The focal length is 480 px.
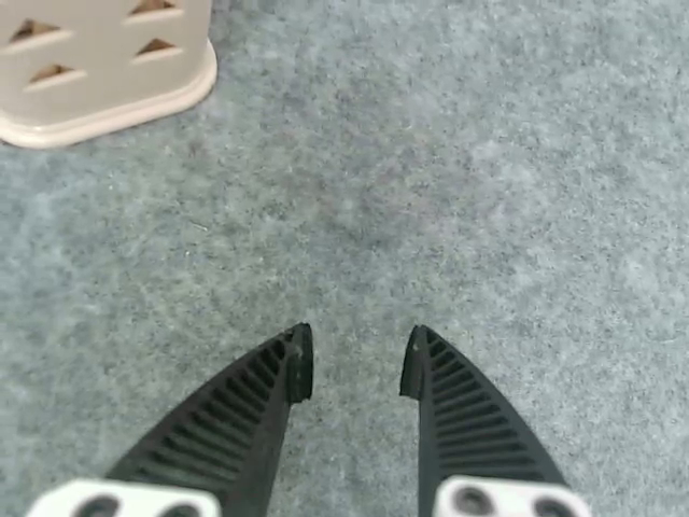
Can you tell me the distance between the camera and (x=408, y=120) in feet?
0.610

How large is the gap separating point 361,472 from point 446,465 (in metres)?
0.075

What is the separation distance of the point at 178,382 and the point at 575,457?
0.139 m

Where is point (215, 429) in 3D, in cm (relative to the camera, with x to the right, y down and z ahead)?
(-2.6, 3.2, 9.0)

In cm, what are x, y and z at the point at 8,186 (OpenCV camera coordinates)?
(-9.9, -2.0, 13.8)

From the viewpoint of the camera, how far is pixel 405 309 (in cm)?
16.8

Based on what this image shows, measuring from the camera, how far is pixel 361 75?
0.603 feet

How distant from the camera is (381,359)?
16.1cm

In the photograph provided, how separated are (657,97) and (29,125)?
25.9 cm

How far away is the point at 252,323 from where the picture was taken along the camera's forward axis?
0.494 ft

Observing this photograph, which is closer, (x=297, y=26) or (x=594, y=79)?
(x=297, y=26)

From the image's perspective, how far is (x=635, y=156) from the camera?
22.0cm

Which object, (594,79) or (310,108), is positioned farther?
(594,79)

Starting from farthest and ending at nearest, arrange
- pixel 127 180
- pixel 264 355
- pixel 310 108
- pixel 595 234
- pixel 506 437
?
pixel 595 234 > pixel 310 108 > pixel 127 180 > pixel 264 355 > pixel 506 437

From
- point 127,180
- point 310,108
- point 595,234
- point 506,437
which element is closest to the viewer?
point 506,437

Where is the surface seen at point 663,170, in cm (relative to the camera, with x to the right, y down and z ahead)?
(14.1, -4.0, 22.3)

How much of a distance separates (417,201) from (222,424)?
11.2 centimetres

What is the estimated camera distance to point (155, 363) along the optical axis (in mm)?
140

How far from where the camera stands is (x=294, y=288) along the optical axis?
0.157 metres

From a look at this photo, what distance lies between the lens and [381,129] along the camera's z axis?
7.13 inches

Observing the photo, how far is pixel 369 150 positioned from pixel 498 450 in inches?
4.67

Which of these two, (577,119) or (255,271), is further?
(577,119)

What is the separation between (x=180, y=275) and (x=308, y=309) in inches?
1.60
